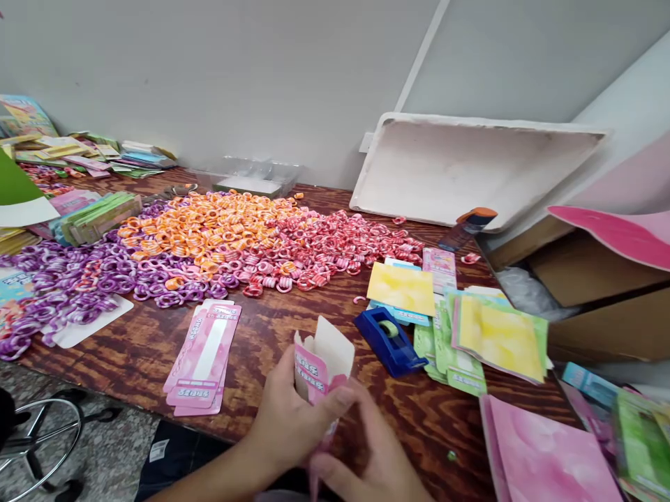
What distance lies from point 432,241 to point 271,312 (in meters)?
0.701

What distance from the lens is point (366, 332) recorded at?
0.507 m

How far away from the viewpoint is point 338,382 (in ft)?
0.655

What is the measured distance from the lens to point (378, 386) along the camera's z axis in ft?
1.426

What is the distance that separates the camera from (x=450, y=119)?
74.5 centimetres

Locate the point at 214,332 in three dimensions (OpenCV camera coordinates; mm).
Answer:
(-256, 233, 424)

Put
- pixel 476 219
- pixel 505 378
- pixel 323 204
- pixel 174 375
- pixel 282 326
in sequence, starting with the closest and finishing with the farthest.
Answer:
pixel 174 375 → pixel 282 326 → pixel 505 378 → pixel 476 219 → pixel 323 204

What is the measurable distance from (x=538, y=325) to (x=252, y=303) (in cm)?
66.6

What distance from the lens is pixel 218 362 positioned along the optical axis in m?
0.380

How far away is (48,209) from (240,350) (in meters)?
0.792

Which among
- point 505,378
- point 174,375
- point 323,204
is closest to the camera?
point 174,375

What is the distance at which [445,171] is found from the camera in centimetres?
100.0

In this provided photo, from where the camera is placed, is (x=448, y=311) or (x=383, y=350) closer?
(x=383, y=350)

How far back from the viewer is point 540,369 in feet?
1.674

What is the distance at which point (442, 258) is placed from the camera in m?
0.825

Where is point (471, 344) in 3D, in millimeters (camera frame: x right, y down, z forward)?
(259, 246, 503)

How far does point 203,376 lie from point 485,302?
0.693 meters

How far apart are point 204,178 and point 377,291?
965mm

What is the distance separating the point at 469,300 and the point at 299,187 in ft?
3.086

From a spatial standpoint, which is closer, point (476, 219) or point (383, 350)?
point (383, 350)

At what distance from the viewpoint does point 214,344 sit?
404 millimetres

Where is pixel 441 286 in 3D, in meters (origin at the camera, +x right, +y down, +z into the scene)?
(0.275, 0.129, 0.680)
